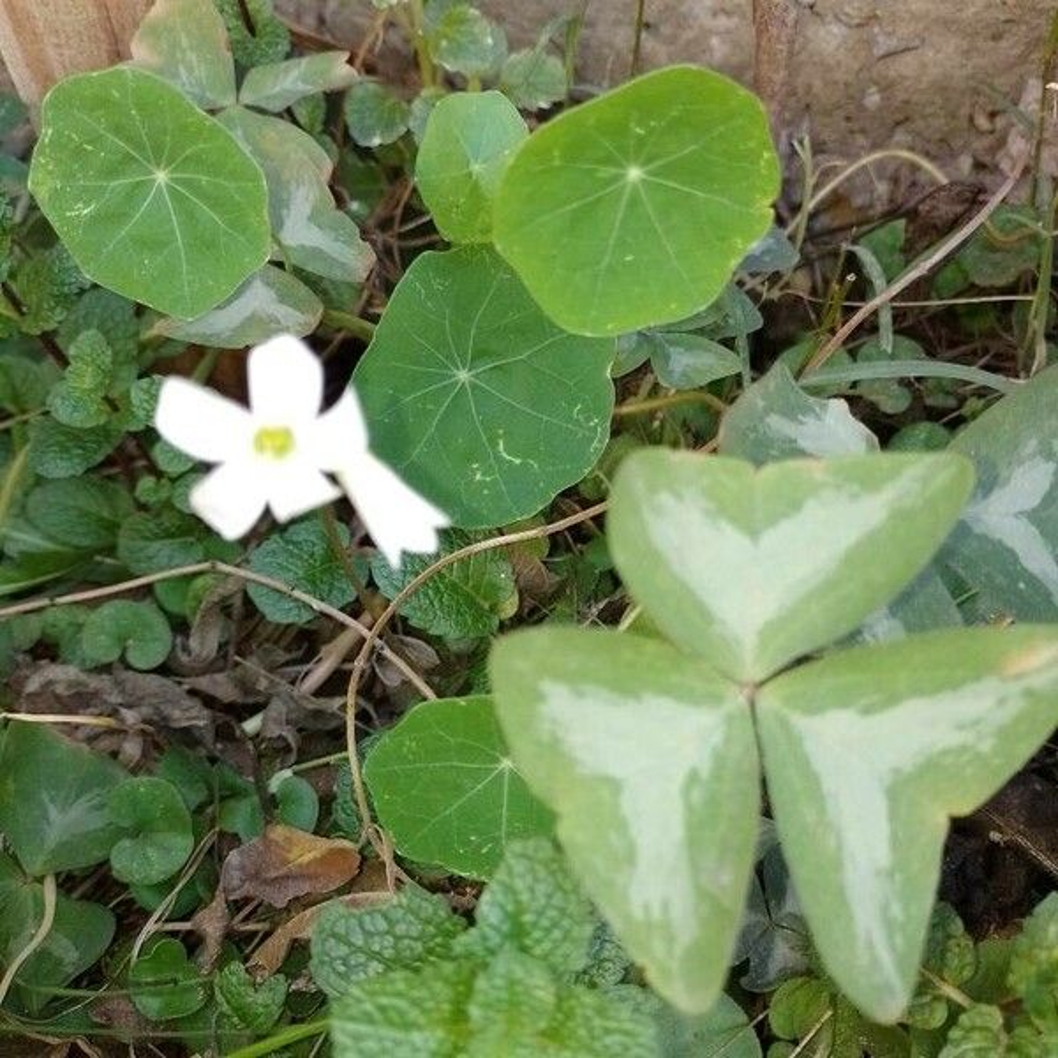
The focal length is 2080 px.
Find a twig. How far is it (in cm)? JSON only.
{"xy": [917, 268], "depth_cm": 38.6}
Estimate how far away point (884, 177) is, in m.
0.44
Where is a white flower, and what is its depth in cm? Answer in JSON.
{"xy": [290, 452], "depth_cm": 30.8}
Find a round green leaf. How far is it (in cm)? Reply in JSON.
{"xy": [639, 200], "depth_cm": 34.8}
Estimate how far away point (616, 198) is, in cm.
34.8
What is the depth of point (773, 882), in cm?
36.5
